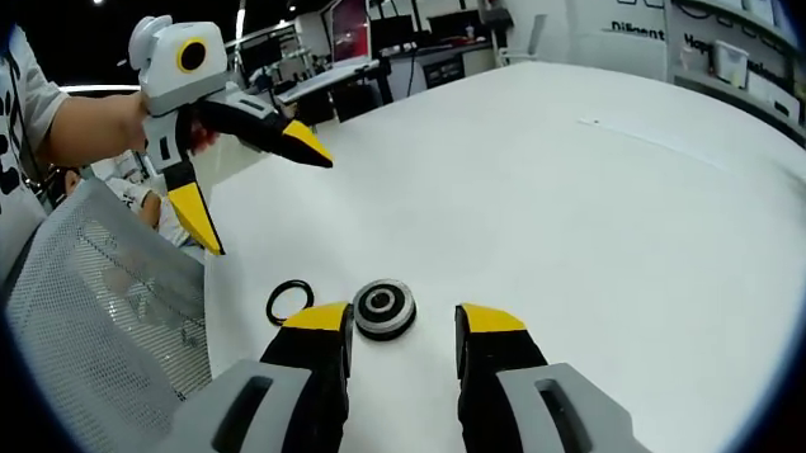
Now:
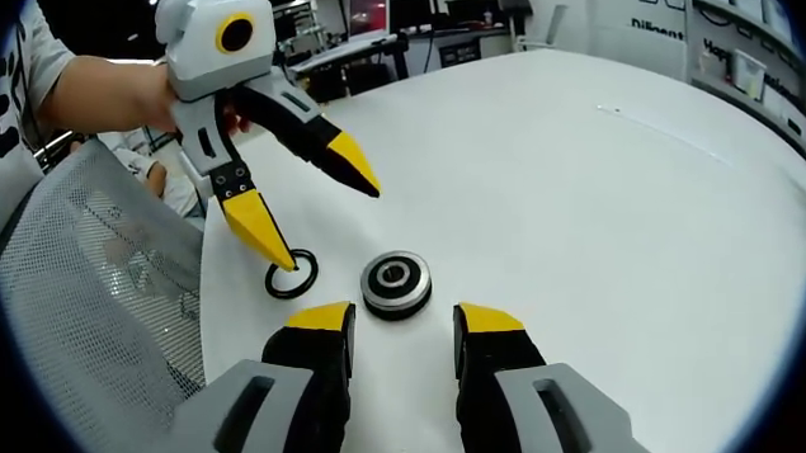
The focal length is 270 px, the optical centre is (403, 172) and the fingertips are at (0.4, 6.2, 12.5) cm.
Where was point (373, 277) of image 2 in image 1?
[363, 304]
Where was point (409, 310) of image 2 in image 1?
[396, 331]
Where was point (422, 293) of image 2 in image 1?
[407, 316]
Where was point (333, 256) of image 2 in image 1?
[328, 280]
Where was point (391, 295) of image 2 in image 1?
[379, 319]
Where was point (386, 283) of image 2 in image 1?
[374, 309]
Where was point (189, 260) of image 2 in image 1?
[189, 290]
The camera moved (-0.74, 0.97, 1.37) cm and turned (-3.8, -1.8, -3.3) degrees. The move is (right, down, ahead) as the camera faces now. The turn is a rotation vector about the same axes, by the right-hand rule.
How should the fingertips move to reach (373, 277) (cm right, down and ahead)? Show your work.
Match in image 1: (363, 304)
Lens distortion: small
Without the rotation = (363, 304) rotated by (3.8, 1.8, 3.3) degrees = (366, 280)
Disparity in x = 366 - 373 = -7 px, too small to triangulate
Depth by eye ≈ 15.2 cm
Right of the camera ≈ -1.8 cm
Down from the camera ≈ 6.2 cm
From the fingertips = (right, down, depth) - fingertips = (-1.8, 6.2, 15.2) - (0.4, 6.2, 12.5) = (-2.2, 0.0, 2.7) cm
Between the fingers? no
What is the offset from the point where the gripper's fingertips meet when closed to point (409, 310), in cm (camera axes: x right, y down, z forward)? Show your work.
Match in image 1: (396, 331)
Lens distortion: too large to triangulate
Depth by eye ≈ 13.9 cm
Right of the camera ≈ 0.3 cm
Down from the camera ≈ 7.8 cm
From the fingertips = (right, down, depth) - fingertips = (0.3, 7.8, 13.9) - (0.4, 6.2, 12.5) = (-0.1, 1.6, 1.4) cm
Between the fingers? maybe
